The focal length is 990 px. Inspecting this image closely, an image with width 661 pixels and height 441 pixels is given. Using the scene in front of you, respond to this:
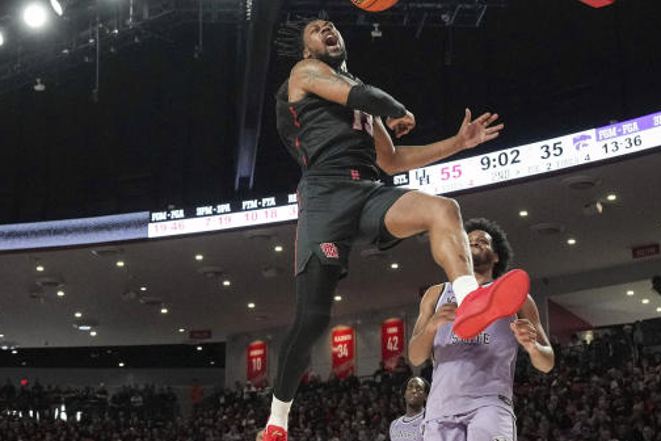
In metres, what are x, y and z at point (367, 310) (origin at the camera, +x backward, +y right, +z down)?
(-26.66, 1.01, 2.44)

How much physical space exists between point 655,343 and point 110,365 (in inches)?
780

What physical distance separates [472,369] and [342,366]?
2208cm

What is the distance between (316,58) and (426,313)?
1.53 m

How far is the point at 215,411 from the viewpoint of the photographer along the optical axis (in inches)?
986

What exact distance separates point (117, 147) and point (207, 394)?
1236 centimetres

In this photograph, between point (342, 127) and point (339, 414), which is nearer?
point (342, 127)

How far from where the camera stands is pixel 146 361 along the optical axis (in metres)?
34.3

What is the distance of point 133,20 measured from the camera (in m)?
15.1

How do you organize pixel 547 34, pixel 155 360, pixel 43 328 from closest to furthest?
pixel 547 34 < pixel 43 328 < pixel 155 360

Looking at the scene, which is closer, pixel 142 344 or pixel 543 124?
pixel 543 124

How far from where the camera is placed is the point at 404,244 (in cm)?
1994

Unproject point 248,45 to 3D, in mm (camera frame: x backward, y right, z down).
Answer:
(-14669, -1214, -2576)

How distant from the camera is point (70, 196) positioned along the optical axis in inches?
899

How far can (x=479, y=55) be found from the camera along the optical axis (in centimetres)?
1966

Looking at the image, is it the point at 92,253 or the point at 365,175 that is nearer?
the point at 365,175

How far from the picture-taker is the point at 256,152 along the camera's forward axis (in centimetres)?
1909

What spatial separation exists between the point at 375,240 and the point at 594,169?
13.6 meters

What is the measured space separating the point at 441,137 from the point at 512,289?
16.5 m

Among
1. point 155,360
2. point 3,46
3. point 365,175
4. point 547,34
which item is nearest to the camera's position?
point 365,175

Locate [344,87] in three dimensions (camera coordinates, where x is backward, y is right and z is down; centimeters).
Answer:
(-381, 5, -51)

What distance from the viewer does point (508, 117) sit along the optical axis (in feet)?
63.5

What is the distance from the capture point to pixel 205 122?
2208 cm
